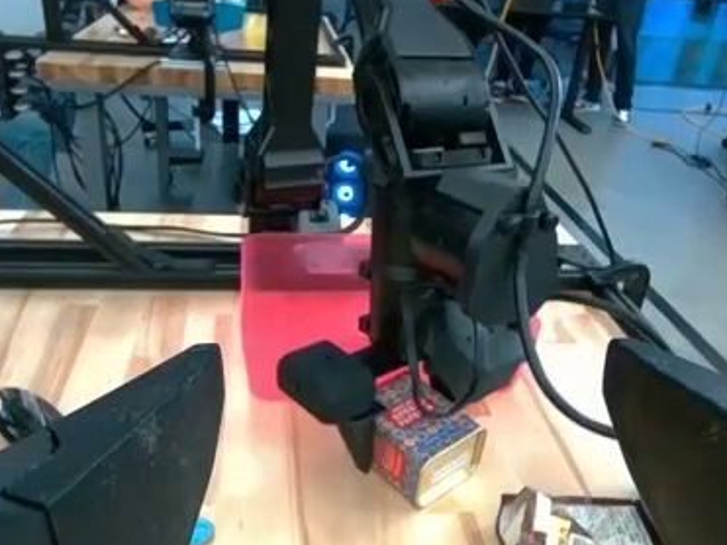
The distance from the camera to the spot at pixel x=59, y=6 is 5.2 feet.
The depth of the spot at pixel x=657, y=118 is 15.6 feet.
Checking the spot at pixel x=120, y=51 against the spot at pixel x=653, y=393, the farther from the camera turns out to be the spot at pixel x=120, y=51.
